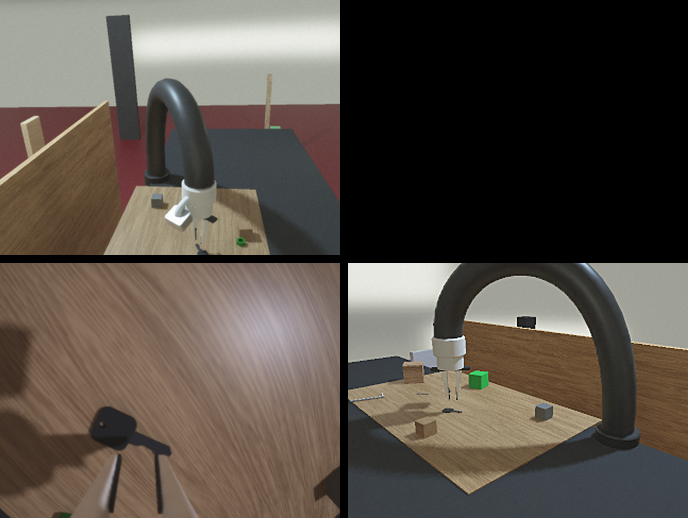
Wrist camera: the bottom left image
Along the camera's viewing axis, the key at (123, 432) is 11.8 centimeters out.
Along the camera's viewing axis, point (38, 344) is 10.1 centimeters out.
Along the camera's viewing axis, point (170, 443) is 12.7 centimeters out.
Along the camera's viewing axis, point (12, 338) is 9.7 centimeters out.
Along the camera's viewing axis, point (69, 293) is 9.7 centimeters out.
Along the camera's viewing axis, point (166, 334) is 11.0 centimeters out.
